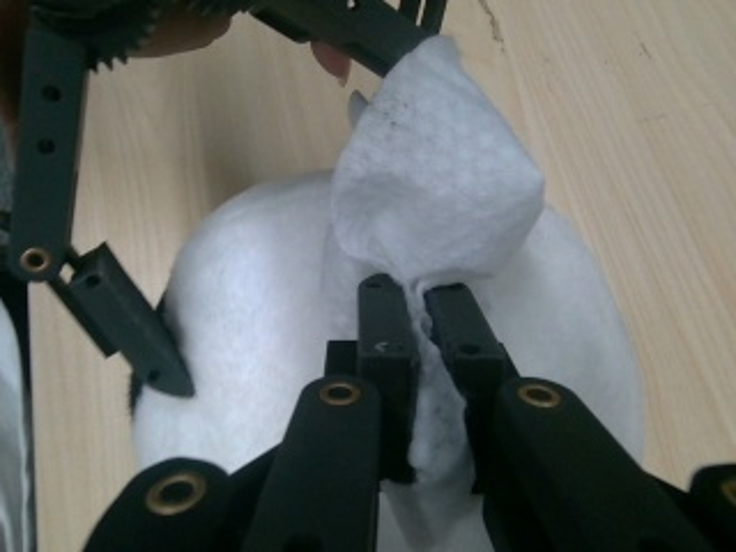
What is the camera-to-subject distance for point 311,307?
0.099m

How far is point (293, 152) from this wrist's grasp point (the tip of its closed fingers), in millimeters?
164

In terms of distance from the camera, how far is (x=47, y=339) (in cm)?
21.5

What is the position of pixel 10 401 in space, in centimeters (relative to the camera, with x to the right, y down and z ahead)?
(-20.4, 7.2, 27.8)

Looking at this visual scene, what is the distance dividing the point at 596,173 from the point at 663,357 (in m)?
0.096

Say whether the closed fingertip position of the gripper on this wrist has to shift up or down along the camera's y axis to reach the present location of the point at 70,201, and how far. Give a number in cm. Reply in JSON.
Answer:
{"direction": "up", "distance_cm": 2.4}

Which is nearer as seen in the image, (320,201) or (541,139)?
(320,201)

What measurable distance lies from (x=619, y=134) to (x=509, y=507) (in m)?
0.253

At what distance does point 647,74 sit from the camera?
28.1 centimetres

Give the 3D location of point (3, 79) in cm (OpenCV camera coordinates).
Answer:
(-7.1, -3.8, 9.5)

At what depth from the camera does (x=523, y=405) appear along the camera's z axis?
0.067 meters

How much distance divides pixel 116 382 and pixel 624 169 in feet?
0.871

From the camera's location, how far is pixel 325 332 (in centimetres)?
9.8

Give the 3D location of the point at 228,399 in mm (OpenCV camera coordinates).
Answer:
(-32, 28, 113)

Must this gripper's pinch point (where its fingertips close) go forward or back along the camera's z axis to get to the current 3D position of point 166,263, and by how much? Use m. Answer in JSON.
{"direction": "forward", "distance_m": 0.118}

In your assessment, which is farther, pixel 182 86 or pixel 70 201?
pixel 182 86

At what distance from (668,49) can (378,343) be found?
0.305 metres

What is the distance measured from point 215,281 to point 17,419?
23.3 cm

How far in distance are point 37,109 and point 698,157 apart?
11.53 inches

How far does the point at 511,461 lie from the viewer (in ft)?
0.211

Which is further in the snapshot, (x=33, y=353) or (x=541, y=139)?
(x=541, y=139)

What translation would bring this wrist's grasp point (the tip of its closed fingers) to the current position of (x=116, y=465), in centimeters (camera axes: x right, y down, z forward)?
(-10.9, 6.9, 8.7)

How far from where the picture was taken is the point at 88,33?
0.309ft

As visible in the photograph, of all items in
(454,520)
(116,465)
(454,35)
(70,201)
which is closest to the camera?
(454,520)

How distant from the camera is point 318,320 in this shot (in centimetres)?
9.8

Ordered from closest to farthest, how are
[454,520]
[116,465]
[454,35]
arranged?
1. [454,520]
2. [116,465]
3. [454,35]

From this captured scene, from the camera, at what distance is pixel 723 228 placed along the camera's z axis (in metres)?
0.250
